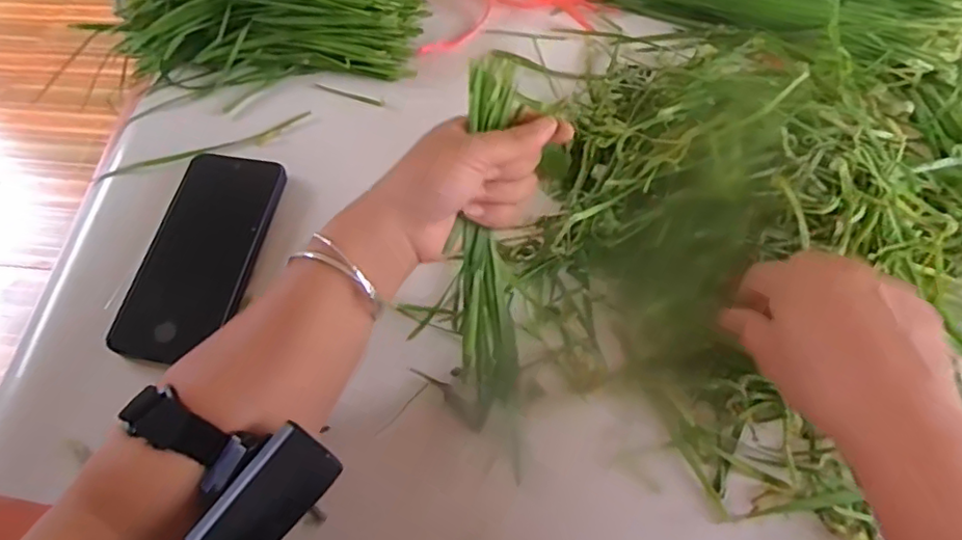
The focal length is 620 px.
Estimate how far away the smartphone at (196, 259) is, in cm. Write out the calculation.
Edges: (250, 158), (152, 363)
True span across the view ≈ 16.3 cm
Span in pixels = √((250 − 152)² + (363 − 158)²) = 227 px
Distance from the camera = focal length × true span / span in pixels = 620 × 16.3 / 227 = 44.5 cm
